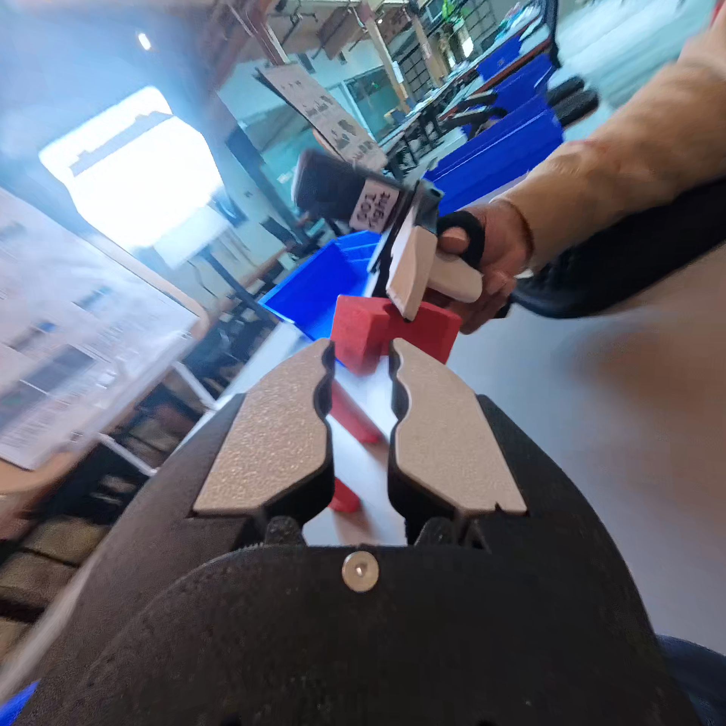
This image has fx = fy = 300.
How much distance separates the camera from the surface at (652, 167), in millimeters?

237 mm.

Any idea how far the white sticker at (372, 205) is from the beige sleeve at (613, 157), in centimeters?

19.1 cm.

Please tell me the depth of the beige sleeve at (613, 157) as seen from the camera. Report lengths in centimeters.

23.8 cm.

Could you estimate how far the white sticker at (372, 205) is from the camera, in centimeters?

24.9 cm.

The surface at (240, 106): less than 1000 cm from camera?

Yes.

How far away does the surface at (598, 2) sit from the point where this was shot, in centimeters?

430.6 cm.

